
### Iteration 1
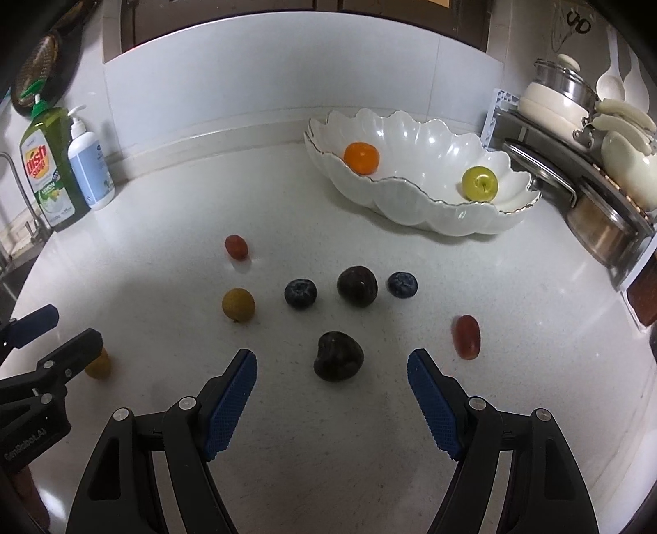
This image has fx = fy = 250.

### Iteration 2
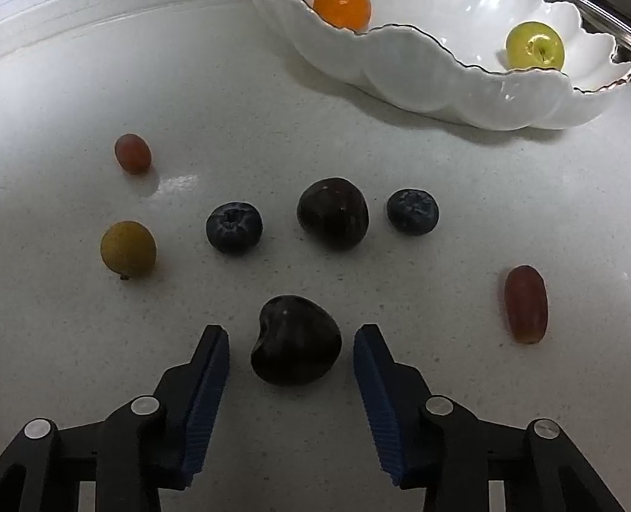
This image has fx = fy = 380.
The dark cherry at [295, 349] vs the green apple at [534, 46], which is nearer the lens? It looks like the dark cherry is nearer.
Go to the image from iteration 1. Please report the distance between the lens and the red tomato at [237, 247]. About 20 cm from the camera.
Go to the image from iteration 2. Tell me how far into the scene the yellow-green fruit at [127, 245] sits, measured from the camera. It's roughly 13 cm from the lens.
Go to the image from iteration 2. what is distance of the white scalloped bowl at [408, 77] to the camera 15 cm or so.
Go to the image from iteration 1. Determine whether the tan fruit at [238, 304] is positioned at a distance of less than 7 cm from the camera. No.
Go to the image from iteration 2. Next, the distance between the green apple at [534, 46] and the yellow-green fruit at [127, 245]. Estimated: 28 cm.
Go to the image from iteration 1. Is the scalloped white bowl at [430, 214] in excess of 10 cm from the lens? Yes.
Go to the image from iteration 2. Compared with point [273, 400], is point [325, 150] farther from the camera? Yes.
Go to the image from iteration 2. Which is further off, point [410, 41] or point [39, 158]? Point [39, 158], by depth.
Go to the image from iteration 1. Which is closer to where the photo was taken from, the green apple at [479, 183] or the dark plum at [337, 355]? Pretty sure it's the dark plum.
